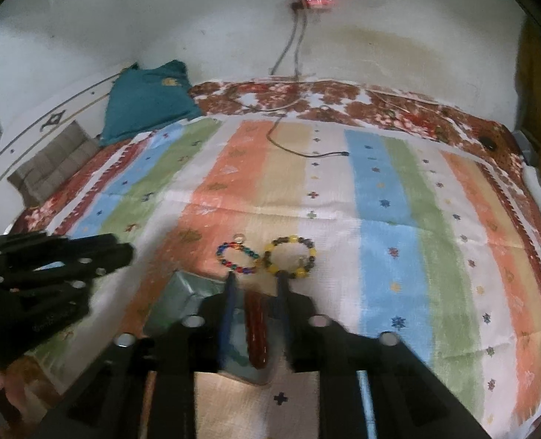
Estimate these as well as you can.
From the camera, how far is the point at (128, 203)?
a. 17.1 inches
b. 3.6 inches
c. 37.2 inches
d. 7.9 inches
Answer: a. 17.1 inches
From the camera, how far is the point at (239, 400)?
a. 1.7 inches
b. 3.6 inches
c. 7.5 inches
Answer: c. 7.5 inches
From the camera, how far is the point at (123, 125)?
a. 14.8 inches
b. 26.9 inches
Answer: b. 26.9 inches
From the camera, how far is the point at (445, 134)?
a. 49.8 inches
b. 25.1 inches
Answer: b. 25.1 inches
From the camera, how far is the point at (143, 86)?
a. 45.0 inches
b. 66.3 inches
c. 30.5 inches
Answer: c. 30.5 inches
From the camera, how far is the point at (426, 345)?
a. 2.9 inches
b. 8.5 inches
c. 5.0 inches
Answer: b. 8.5 inches
